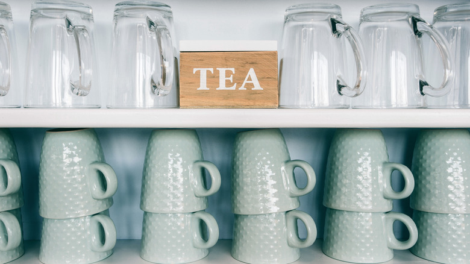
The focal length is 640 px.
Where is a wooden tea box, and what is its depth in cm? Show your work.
Pixel: (228, 74)
Edge pixels: (179, 73), (277, 75)
Size in pixels = √((277 - 179)² + (75 - 73)²) = 98 px
Real size ≈ 11.6 cm
Depth = focal length × real size / size in pixels = 640 × 11.6 / 98 = 75.8 cm
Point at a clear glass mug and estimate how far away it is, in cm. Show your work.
Pixel: (317, 58)
Edge pixels: (316, 3), (320, 106)
Size in pixels = √((320 - 316)² + (106 - 3)²) = 103 px
Real size ≈ 12.9 cm
Depth = focal length × real size / size in pixels = 640 × 12.9 / 103 = 80.2 cm
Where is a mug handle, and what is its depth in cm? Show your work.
Pixel: (444, 56)
Edge pixels: (418, 15), (444, 94)
Size in pixels = √((444 - 418)² + (94 - 15)²) = 83 px
Real size ≈ 9.6 cm
Depth = focal length × real size / size in pixels = 640 × 9.6 / 83 = 74.0 cm
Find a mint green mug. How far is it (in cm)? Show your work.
Pixel: (74, 175)
Edge pixels: (69, 129), (78, 216)
Size in pixels = √((78 - 69)² + (216 - 129)²) = 87 px
Real size ≈ 10.5 cm
Depth = focal length × real size / size in pixels = 640 × 10.5 / 87 = 77.2 cm
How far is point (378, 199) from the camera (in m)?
0.773
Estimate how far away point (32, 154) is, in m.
0.884
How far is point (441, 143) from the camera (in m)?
0.781
